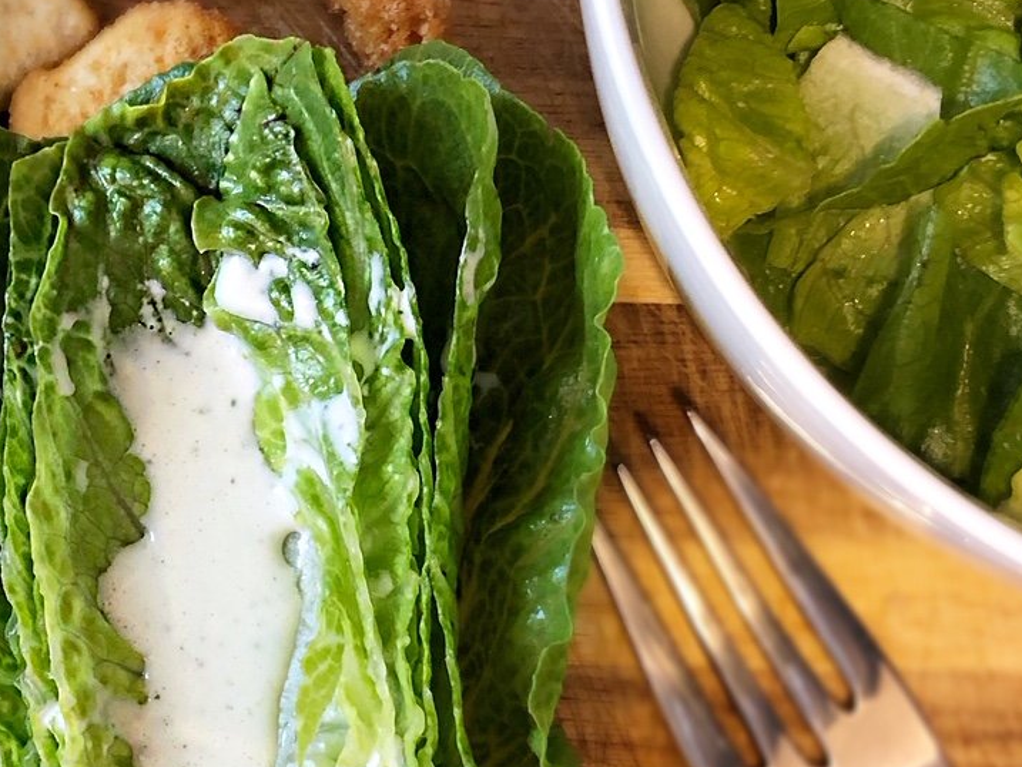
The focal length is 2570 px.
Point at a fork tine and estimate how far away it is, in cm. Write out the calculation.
Location: (746, 595)
Edges: (640, 419), (827, 727)
Span in the image = √((827 - 640)² + (727 - 419)²) = 360 px
Real span ≈ 4.3 cm
Distance = focal length · real span / span in the image = 2570 · 4.3 / 360 = 30.7 cm
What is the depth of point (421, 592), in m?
0.267
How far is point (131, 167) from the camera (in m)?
0.277
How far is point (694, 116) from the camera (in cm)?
27.7
